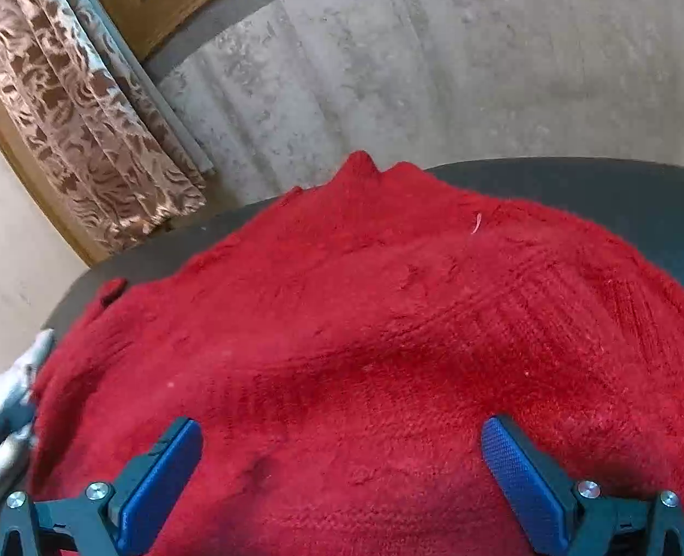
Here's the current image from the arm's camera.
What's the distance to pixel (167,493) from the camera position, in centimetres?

7.5 centimetres

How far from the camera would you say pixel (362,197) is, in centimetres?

25.8 centimetres

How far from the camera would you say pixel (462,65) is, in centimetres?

35.6 centimetres

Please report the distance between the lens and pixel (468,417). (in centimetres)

11.4 centimetres

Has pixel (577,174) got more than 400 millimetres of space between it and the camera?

no

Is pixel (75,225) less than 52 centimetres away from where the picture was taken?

no

